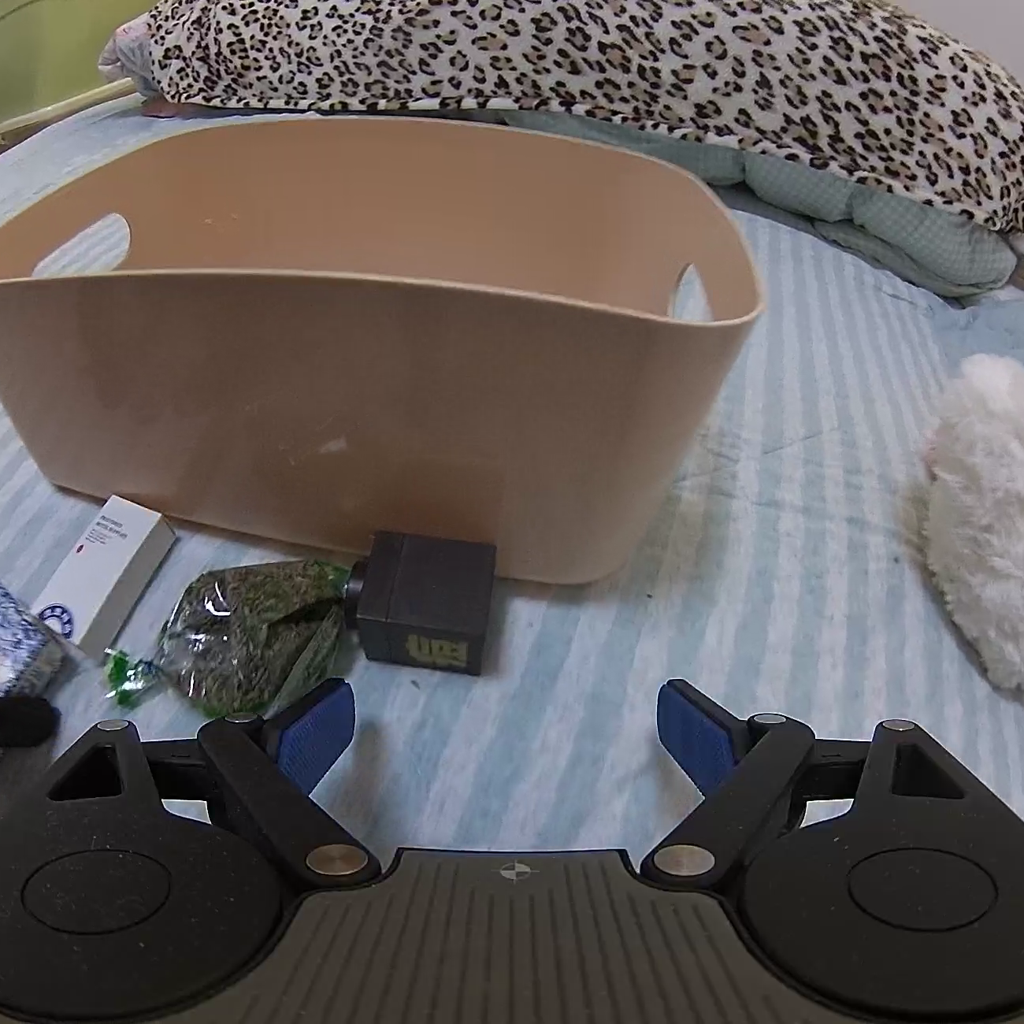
- Pushing the leaf bag at (x=258, y=631) from its right side in the image, would it travel toward the middle or the edge of the photo?
- The edge
- Laying a cloth over one half of the frame, right or left, which half leaves the part of the leaf bag at (x=258, y=631) uncovered?
- Right
